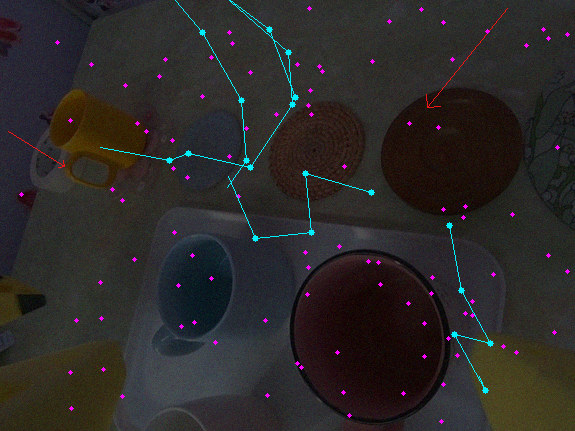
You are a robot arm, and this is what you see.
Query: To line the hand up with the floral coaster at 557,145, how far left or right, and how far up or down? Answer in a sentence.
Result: You'd go 7.8 in right and 0.5 in up.
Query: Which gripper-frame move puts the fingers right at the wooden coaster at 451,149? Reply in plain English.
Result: 5.3 in right, 0.0 in up and 8.6 in forward from the fingertips.
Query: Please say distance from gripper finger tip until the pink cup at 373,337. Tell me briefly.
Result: Around 8.3 in to the pink cup at 373,337.
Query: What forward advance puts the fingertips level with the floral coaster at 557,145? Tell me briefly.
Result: About 7.4 in along the axis.
